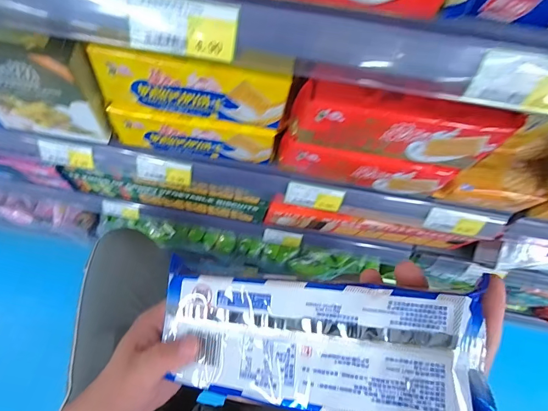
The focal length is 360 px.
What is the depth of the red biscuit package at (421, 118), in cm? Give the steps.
Edges: (293, 100), (511, 135)
Physical size ~ 25.6 cm
Apparent size = sqrt((511 - 293)**2 + (135 - 100)**2) = 221 px
Depth = focal length * physical size / apparent size = 360 * 25.6 / 221 = 41.7 cm
